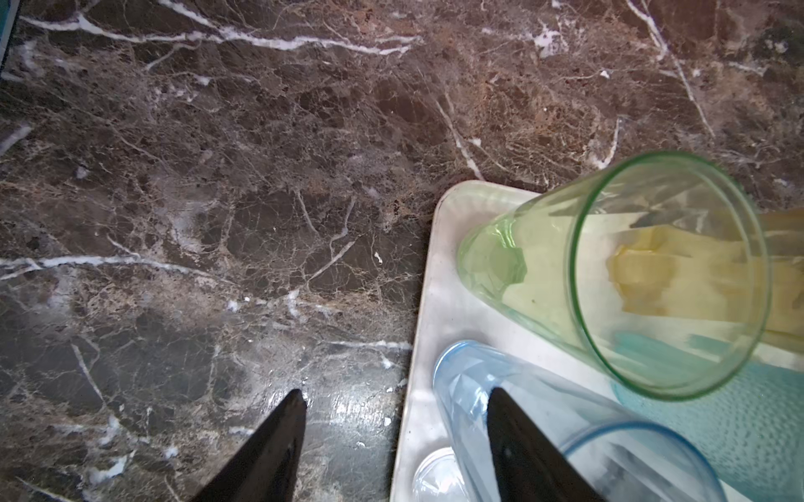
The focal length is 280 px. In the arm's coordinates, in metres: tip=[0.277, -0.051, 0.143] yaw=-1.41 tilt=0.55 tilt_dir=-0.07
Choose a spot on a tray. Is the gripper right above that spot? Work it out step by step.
Tray: pixel (456, 318)
Spot straight below the gripper: (367, 322)
Error right in the image ≈ 0.072 m
Error up in the image ≈ 0.002 m
Image right, in the arm's axes = (cos(yaw), sin(yaw)) = (cos(-1.41), sin(-1.41)) = (0.160, -0.987)
Image up, in the arm's axes = (-sin(yaw), cos(yaw)) = (0.987, 0.160)
Move = error right · image right + error up · image up = 0.072 · (0.160, -0.987) + 0.002 · (0.987, 0.160) = (0.013, -0.071) m
Target = tip + move = (0.277, -0.051) + (0.013, -0.071) = (0.290, -0.122) m
Length of the move = √(0.013² + (-0.071)²) = 0.072 m
Lined up (within 0.02 m)? 0.072 ≥ 0.02, so no
